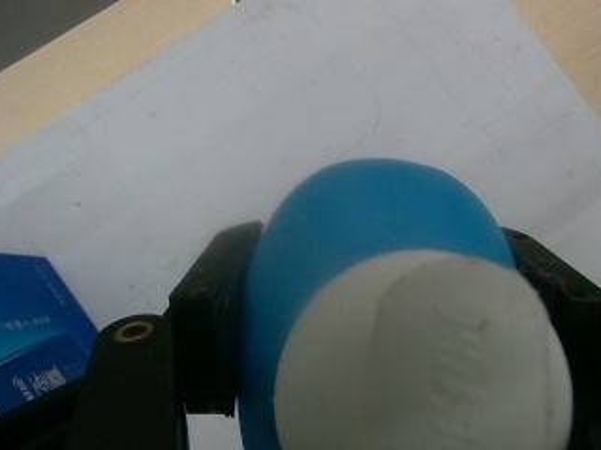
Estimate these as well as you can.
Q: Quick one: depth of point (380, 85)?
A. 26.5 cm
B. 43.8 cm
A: B. 43.8 cm
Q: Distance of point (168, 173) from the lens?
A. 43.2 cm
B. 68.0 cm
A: A. 43.2 cm
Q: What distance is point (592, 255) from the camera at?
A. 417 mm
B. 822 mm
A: A. 417 mm
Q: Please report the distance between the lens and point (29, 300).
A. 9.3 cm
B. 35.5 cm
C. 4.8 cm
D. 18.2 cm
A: B. 35.5 cm
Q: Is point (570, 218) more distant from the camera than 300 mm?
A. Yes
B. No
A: A. Yes
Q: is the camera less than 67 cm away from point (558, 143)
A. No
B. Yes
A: B. Yes
